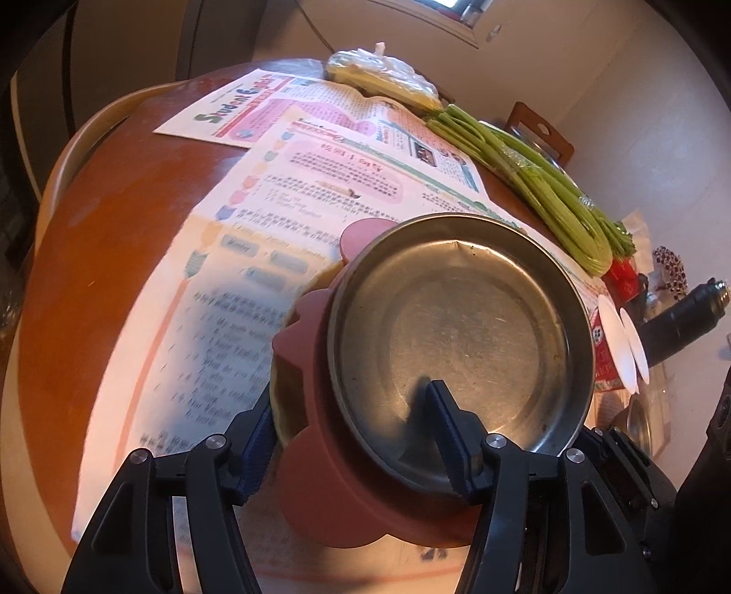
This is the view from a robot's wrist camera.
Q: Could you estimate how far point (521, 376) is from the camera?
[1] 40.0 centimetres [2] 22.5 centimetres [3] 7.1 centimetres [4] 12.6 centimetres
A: [4]
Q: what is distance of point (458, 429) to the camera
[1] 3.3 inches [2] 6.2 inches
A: [1]
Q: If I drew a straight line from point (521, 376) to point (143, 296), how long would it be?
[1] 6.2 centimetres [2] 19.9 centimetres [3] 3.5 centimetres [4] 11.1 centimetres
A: [2]
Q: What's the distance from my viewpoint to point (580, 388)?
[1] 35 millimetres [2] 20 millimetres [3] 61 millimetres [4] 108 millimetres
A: [4]
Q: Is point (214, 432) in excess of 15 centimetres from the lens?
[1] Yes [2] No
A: [2]
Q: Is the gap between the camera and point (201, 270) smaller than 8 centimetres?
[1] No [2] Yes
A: [1]
